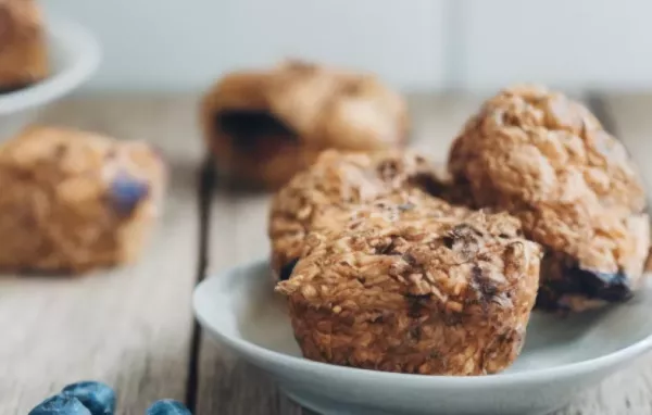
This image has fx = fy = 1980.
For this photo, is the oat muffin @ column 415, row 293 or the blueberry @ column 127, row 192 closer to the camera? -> The oat muffin.
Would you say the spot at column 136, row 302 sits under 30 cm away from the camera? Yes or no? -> No.
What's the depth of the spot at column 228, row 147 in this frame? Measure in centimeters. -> Approximately 76.0 cm.
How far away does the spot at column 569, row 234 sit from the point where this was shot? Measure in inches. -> Approximately 21.3 in.
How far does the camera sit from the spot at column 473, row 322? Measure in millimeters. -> Approximately 512 mm.
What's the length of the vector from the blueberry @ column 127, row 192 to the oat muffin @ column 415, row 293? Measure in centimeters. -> Approximately 19.1 cm.
